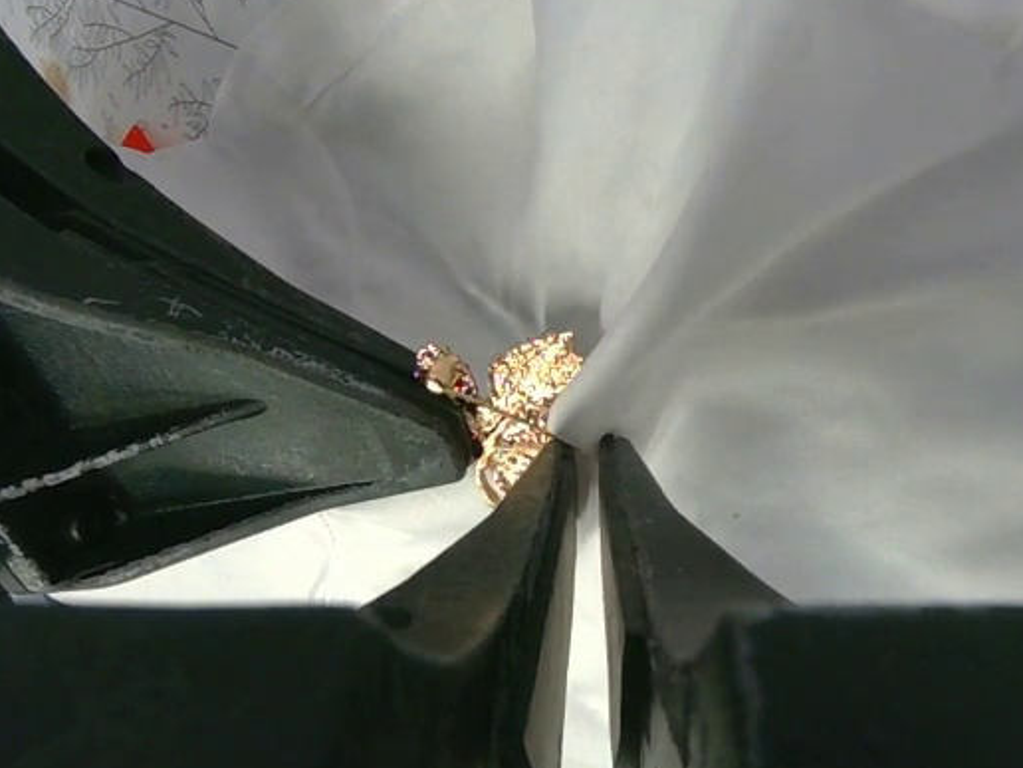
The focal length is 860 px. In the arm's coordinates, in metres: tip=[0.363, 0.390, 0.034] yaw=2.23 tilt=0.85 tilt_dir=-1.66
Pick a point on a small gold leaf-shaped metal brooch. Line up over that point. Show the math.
Small gold leaf-shaped metal brooch: at (538, 366)
Going straight down, the gripper lands at: (664, 410)
Error right in the picture ≈ -0.012 m
Error up in the picture ≈ 0.013 m
Picture right, in the arm's axes = (cos(yaw), sin(yaw)) = (cos(2.23), sin(2.23)) = (-0.612, 0.790)
Picture up, in the arm's axes = (-sin(yaw), cos(yaw)) = (-0.790, -0.612)
Move = error right * picture right + error up * picture up = -0.012 * (-0.612, 0.790) + 0.013 * (-0.790, -0.612) = (-0.003, -0.017) m
Target = tip + move = (0.363, 0.390) + (-0.003, -0.017) = (0.360, 0.373) m
Distance to move = sqrt((-0.003)^2 + (-0.017)^2) = 0.017 m
Lined up already (within 0.02 m)? 0.017 < 0.02, so yes
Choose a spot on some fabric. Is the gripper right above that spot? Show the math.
Fabric: at (942, 179)
Going straight down, the gripper lands at: (664, 410)
Error right in the picture ≈ 0.048 m
Error up in the picture ≈ 0.049 m
Picture right, in the arm's axes = (cos(yaw), sin(yaw)) = (cos(2.23), sin(2.23)) = (-0.612, 0.790)
Picture up, in the arm's axes = (-sin(yaw), cos(yaw)) = (-0.790, -0.612)
Move = error right * picture right + error up * picture up = 0.048 * (-0.612, 0.790) + 0.049 * (-0.790, -0.612) = (-0.068, 0.008) m
Target = tip + move = (0.363, 0.390) + (-0.068, 0.008) = (0.295, 0.398) m
Distance to move = sqrt((-0.068)^2 + 0.008^2) = 0.068 m
Lined up (within 0.02 m)? 0.068 >= 0.02, so no
